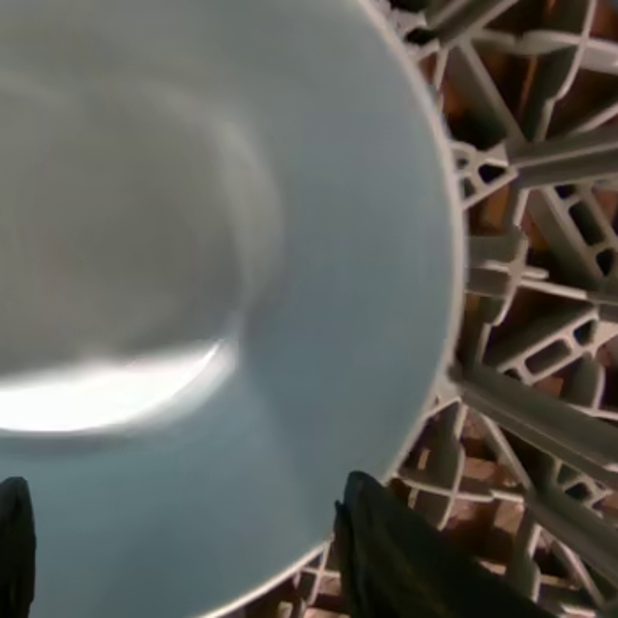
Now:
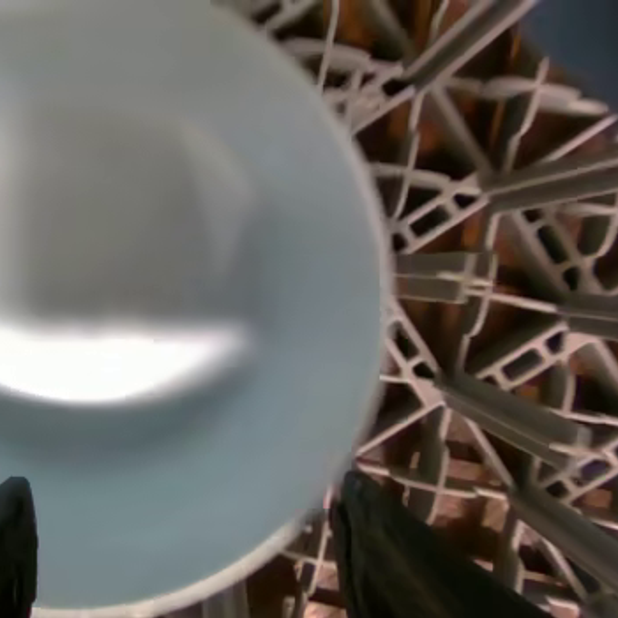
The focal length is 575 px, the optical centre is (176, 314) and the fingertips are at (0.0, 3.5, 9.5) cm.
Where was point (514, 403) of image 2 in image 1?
[537, 399]
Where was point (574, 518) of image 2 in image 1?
[596, 522]
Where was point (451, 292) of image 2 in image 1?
[498, 285]
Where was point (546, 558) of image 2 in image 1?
[561, 561]
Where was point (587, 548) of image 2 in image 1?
[607, 553]
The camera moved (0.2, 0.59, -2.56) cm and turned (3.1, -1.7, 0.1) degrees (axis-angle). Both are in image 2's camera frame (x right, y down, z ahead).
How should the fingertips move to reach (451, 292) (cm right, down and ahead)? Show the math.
Match in image 1: (498, 285)
Lens distortion: small
With the camera's turn undone = (498, 285) rotated by (-3.1, 1.7, -0.1) degrees = (520, 315)
Disparity in x = 520 - 451 = 69 px
Pixels from centre = 520 - 176 = 344 px
Depth = (focal length * move right - pixels from centre * move ahead) / disparity = (575 * 0.2 - 344 * (-2.56)) / 69 = (115 - (-880.64)) / 69 = 995.64 / 69 = 14.4 cm
Right of the camera = (x - centre x) * depth / focal length = (451 - 176) * 14.4 / 575 = 6.9 cm
Down from the camera = (y - centre y) * depth / focal length = (292 - 314) * 14.4 / 575 = -0.6 cm
Offset = (right, down, depth) - fingertips = (6.9, -0.6, 14.4) - (0.0, 3.5, 9.5) = (6.9, -4.1, 4.9) cm
Between the fingers? no
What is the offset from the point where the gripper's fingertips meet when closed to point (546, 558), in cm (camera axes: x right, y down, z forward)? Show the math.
Match in image 1: (561, 561)
Lens distortion: small
With the camera's turn undone = (561, 561) rotated by (-3.1, 1.7, -0.1) degrees = (597, 604)
Disparity in x = 597 - 546 = 51 px
Pixels from centre = 597 - 176 = 421 px
Depth = (focal length * move right - pixels from centre * move ahead) / disparity = (575 * 0.2 - 421 * (-2.56)) / 51 = (115 - (-1077.76)) / 51 = 1192.76 / 51 = 23.4 cm
Right of the camera ~ 15.2 cm
Down from the camera ~ 10.1 cm
Offset = (right, down, depth) - fingertips = (15.2, 10.1, 23.4) - (0.0, 3.5, 9.5) = (15.2, 6.6, 13.9) cm
Between the fingers? no
